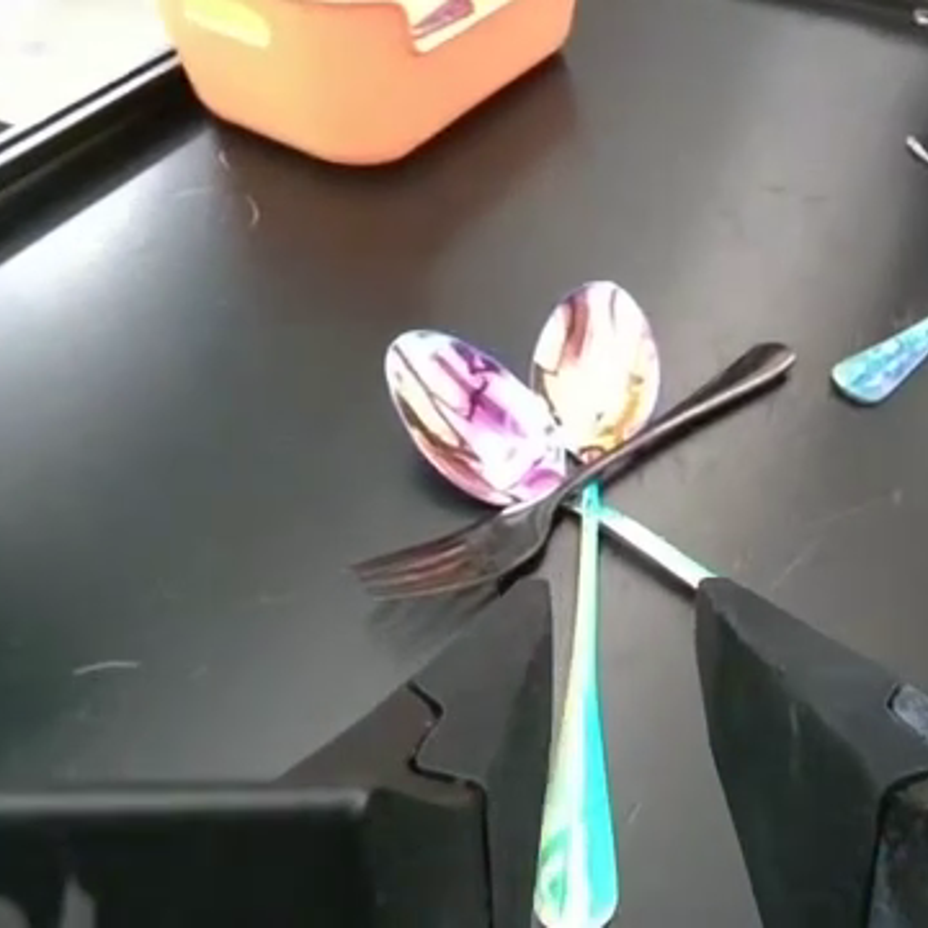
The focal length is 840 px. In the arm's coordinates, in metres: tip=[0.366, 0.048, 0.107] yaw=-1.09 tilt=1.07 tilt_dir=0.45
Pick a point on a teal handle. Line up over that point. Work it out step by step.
Teal handle: at (576, 697)
Spot straight below the gripper: (567, 869)
Offset right in the image ≈ 0.002 m
Offset up in the image ≈ 0.042 m
Image right, in the arm's axes = (cos(yaw), sin(yaw)) = (cos(-1.09), sin(-1.09)) = (0.462, -0.887)
Image up, in the arm's axes = (-sin(yaw), cos(yaw)) = (0.887, 0.462)
Move = offset right × image right + offset up × image up = 0.002 × (0.462, -0.887) + 0.042 × (0.887, 0.462) = (0.038, 0.018) m
Target = tip + move = (0.366, 0.048) + (0.038, 0.018) = (0.404, 0.066) m
Distance to move = √(0.038² + 0.018²) = 0.042 m
Lined up already (within 0.02 m)? 0.042 ≥ 0.02, so no
